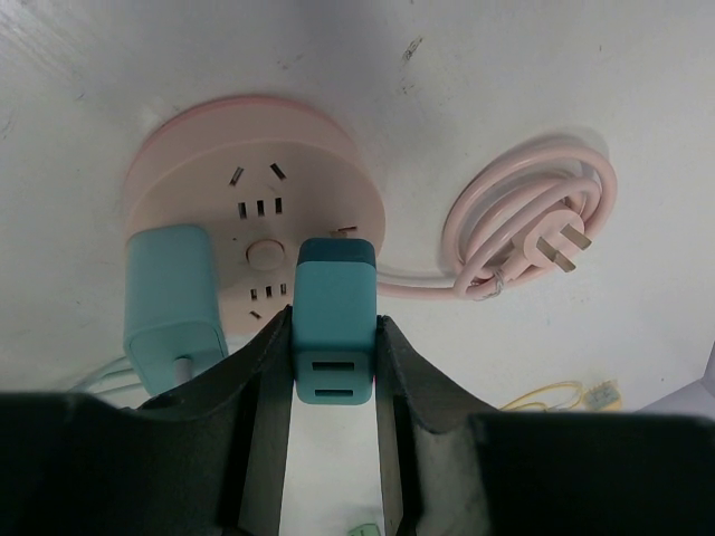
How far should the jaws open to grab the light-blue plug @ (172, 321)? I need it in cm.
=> ~2.6 cm
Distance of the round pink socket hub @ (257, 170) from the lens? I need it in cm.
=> ~14.2 cm
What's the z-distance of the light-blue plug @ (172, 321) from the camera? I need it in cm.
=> ~12.2 cm
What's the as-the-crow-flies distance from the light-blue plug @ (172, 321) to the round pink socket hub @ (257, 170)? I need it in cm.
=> ~5.5 cm
